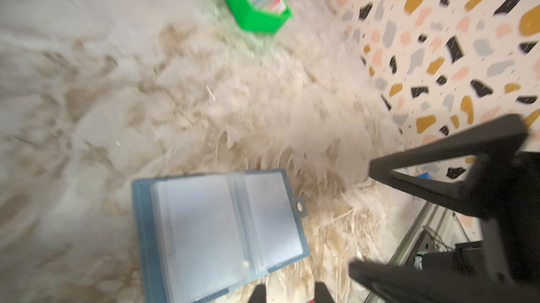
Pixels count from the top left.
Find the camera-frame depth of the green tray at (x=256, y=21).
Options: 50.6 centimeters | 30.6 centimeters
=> 30.6 centimeters
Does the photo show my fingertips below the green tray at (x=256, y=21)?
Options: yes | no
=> yes
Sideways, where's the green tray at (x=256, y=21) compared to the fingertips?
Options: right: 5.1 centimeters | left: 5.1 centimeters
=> left: 5.1 centimeters
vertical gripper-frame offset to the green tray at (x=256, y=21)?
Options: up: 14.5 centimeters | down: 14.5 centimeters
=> up: 14.5 centimeters
